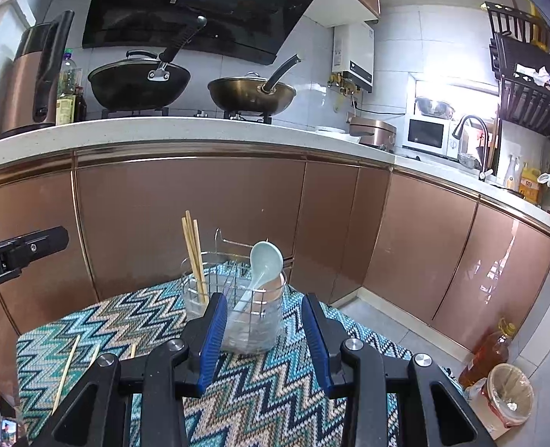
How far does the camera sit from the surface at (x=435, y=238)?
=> 0.880 m.
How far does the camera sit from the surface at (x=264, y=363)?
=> 0.314 m.
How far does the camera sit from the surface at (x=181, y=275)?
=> 0.515 m.
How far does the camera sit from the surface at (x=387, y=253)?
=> 1.088 m.
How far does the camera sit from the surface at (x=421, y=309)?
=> 0.952 m.
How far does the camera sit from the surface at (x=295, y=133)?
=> 0.582 m.
